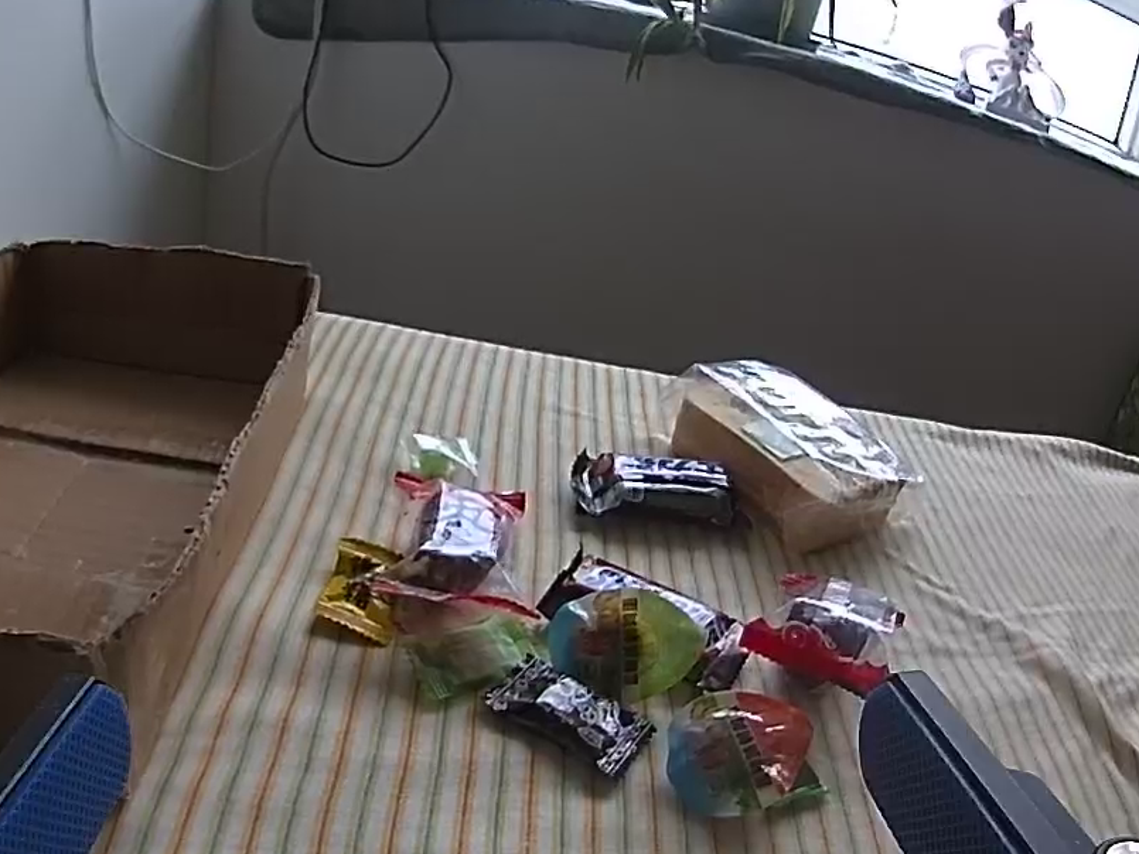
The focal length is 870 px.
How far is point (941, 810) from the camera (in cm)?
8.2
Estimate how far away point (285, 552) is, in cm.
32.1
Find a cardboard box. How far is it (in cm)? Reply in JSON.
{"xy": [6, 478], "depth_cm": 31.8}
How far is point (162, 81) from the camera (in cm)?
69.6
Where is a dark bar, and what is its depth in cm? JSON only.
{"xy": [657, 488], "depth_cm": 37.1}
